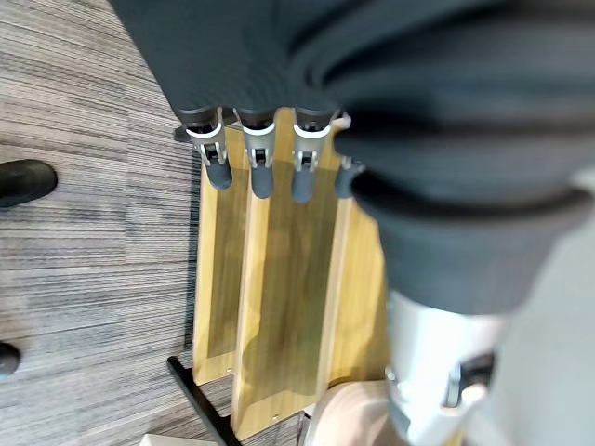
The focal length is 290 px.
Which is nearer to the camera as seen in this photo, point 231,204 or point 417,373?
point 417,373

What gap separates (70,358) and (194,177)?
0.44m

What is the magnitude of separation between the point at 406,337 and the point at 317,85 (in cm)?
6.7

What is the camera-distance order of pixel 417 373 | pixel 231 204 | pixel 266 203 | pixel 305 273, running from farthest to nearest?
pixel 231 204
pixel 305 273
pixel 266 203
pixel 417 373

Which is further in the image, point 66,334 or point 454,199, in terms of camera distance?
point 66,334

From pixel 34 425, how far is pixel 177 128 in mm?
647

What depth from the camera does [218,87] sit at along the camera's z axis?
8.1 cm

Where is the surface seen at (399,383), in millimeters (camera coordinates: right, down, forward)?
(29, 43, 87)

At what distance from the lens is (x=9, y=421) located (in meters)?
0.52

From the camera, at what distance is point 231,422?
1.637 ft

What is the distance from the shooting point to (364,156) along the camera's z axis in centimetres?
6.3

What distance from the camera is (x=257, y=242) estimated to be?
1.511ft

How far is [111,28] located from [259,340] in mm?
624

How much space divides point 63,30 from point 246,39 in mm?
656

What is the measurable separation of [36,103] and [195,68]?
60.9 centimetres

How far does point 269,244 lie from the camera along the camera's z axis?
47.3cm

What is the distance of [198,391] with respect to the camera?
59.7cm

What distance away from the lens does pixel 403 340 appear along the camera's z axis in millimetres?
77

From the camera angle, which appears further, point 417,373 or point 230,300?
point 230,300

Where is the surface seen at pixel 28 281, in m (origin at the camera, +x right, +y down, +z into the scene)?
(-0.487, 0.072, 0.508)

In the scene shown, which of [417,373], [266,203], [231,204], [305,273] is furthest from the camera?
[231,204]

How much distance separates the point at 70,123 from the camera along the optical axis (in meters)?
0.51

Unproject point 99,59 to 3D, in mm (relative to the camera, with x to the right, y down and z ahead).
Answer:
(-369, -326, 518)
